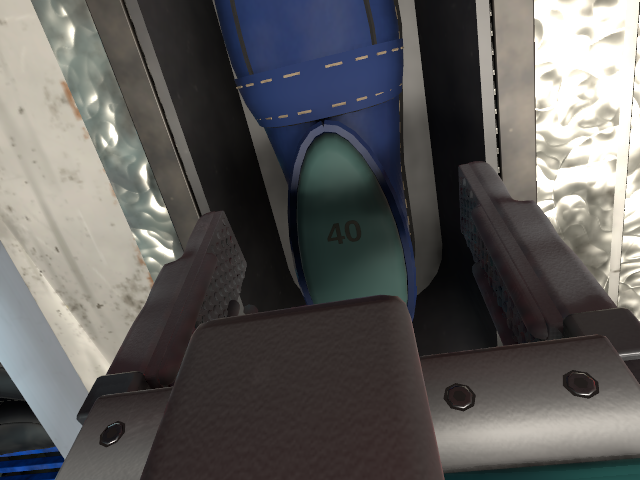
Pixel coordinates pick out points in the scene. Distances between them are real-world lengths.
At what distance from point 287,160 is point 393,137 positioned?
0.051m

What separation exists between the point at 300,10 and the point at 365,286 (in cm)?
12.3

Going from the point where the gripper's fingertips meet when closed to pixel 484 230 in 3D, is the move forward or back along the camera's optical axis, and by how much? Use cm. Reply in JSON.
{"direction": "back", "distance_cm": 4.5}

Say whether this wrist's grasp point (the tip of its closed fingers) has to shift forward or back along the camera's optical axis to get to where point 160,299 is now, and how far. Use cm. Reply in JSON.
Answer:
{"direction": "back", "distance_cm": 3.9}

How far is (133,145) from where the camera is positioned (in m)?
0.200

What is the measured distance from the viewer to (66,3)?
0.578 feet

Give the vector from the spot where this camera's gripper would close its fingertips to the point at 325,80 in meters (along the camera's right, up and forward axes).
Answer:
(-0.007, 0.059, 0.015)

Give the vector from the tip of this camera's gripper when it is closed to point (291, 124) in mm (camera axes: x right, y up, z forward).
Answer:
(-21, 42, 20)

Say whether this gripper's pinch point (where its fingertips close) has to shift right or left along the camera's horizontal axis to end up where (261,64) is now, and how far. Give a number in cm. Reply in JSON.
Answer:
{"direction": "left", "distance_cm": 3.5}

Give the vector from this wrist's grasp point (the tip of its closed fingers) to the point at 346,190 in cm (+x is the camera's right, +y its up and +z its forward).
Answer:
(0.2, 1.2, 1.1)

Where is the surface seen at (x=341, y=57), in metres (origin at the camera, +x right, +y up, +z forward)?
(0.009, 0.077, 0.173)

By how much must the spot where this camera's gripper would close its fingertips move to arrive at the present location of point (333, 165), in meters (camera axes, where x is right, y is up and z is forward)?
(-0.003, 0.022, 0.007)

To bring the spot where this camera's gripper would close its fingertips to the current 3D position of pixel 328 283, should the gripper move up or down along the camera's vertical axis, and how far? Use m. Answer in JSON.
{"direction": "down", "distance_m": 0.028}

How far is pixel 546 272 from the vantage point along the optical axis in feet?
0.305

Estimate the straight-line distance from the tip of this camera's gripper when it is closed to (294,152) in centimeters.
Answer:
4.5

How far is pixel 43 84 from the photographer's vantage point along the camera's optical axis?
0.628 feet

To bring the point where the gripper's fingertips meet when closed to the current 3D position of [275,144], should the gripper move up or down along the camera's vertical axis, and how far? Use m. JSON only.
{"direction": "up", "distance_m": 0.037}

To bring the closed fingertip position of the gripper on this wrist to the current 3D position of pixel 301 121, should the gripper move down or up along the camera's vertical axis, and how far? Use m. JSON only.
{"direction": "up", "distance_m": 0.043}

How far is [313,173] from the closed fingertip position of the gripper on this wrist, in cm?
2.4

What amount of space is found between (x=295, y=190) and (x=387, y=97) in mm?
58
